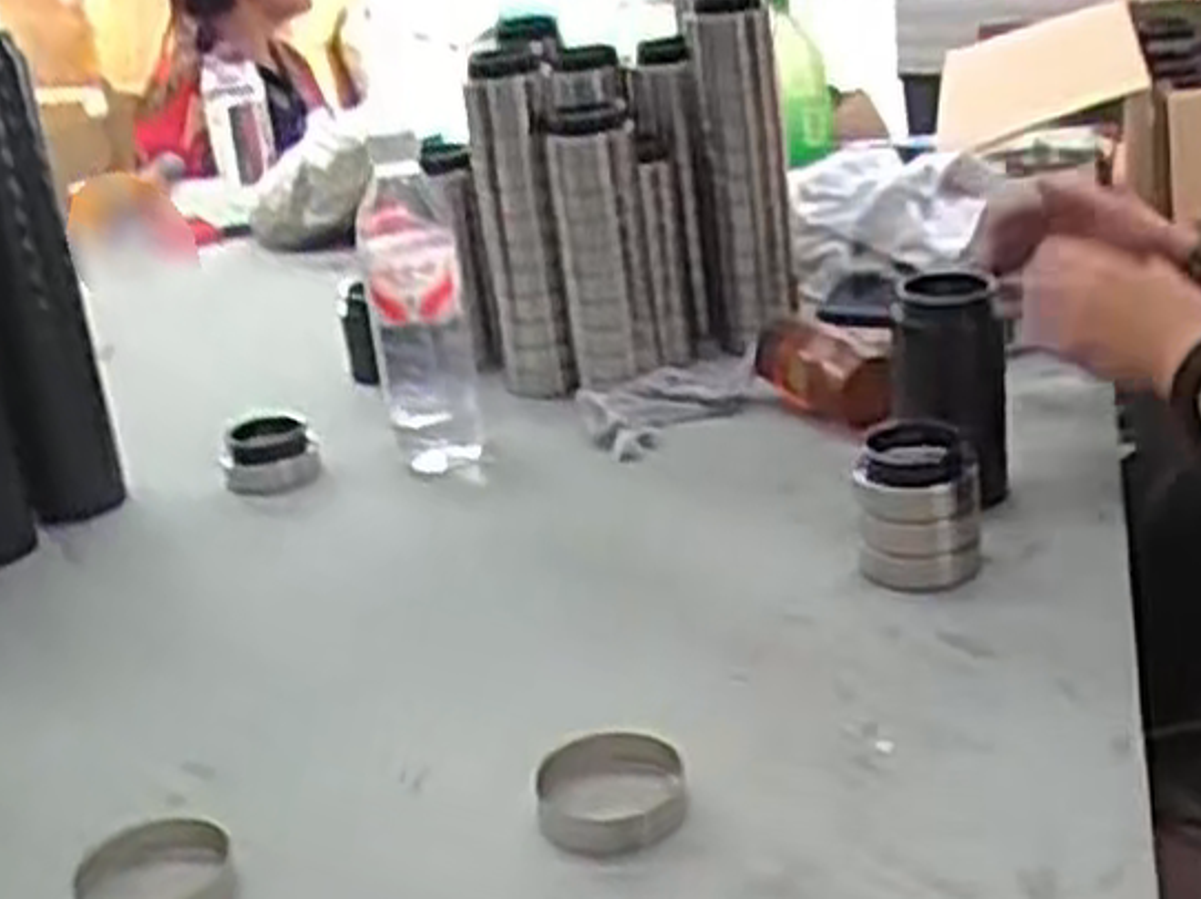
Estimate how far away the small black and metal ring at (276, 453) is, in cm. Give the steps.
Edges: (220, 457), (321, 457)
Physical size ≈ 7.0 cm
Size in the image = 321 − 220 = 101 px
Focal length ≈ 1600 px
Distance from the camera = focal length × physical size ÷ size in the image = 1600 × 7.0 ÷ 101 = 110.9 cm
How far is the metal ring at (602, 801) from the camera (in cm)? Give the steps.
Edges: (534, 793), (688, 793)
Physical size ≈ 6.8 cm
Size in the image = 688 − 534 = 154 px
Distance from the camera = focal length × physical size ÷ size in the image = 1600 × 6.8 ÷ 154 = 70.6 cm
